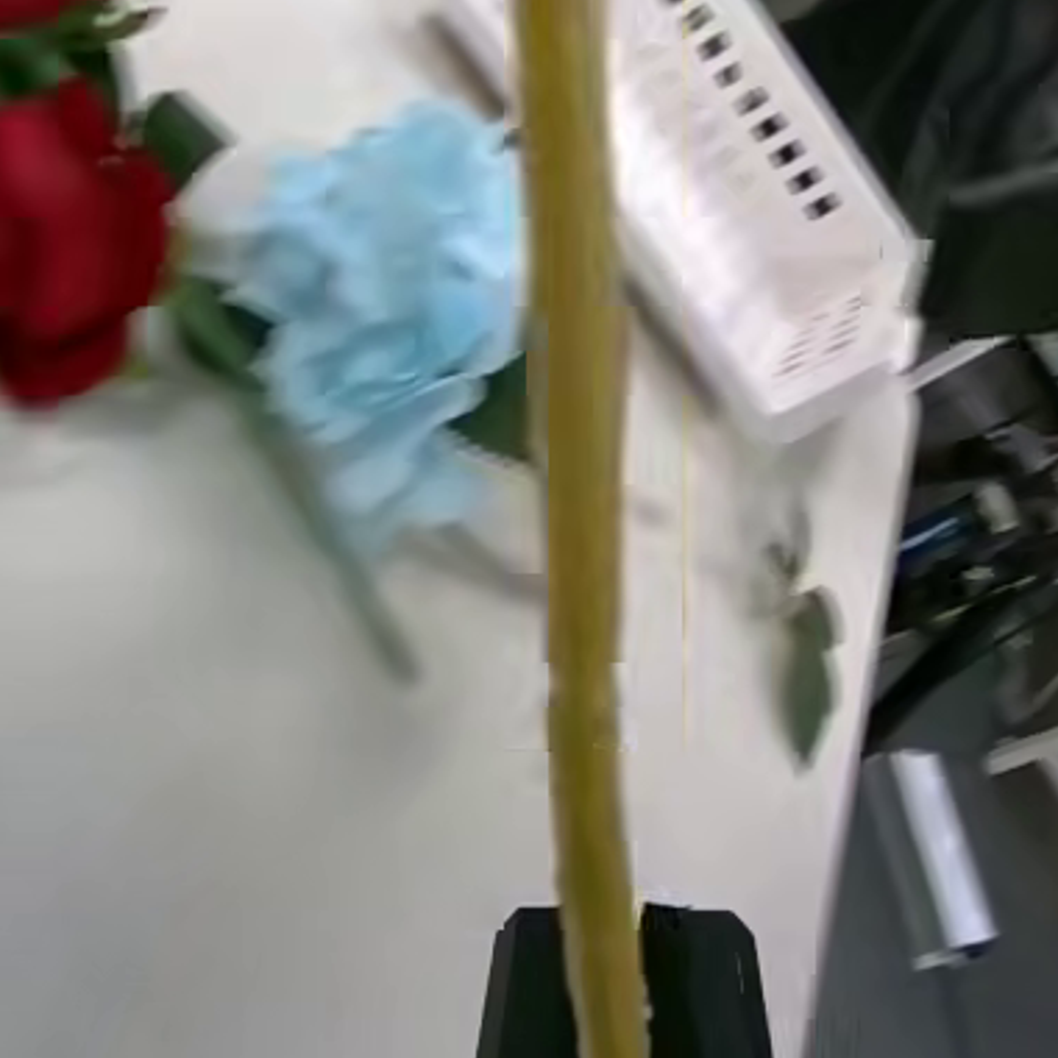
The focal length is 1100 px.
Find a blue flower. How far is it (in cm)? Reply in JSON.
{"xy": [385, 293], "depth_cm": 36.4}
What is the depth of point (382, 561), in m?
0.407
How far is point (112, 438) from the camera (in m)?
0.343
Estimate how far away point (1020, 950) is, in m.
2.370
